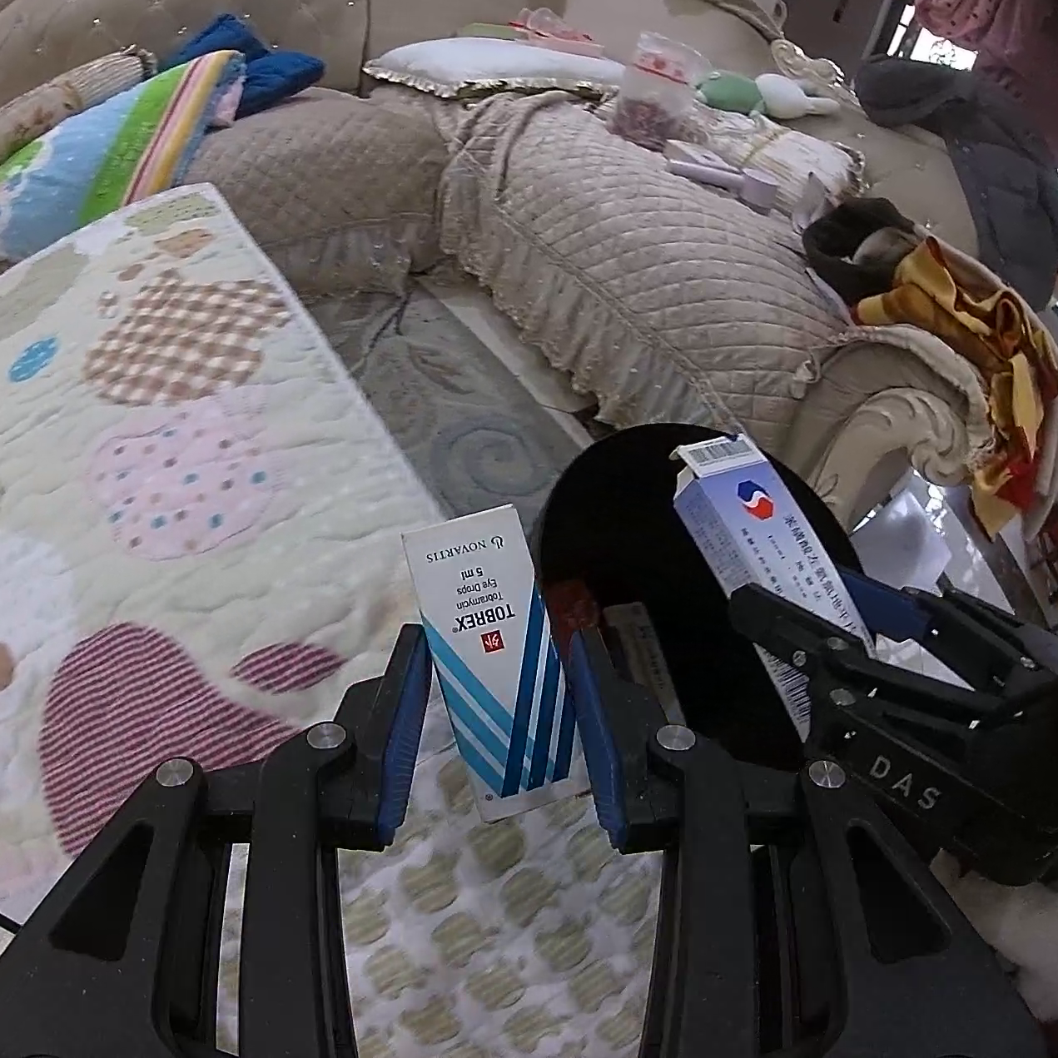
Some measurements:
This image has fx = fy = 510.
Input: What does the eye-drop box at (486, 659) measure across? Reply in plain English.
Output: That'd be about 2.6 centimetres.
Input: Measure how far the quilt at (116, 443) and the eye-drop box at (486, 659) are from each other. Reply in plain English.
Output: approx 21.2 centimetres
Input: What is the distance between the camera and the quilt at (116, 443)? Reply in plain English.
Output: 19.6 centimetres from the camera.
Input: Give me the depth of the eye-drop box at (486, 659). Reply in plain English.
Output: 11.0 centimetres.
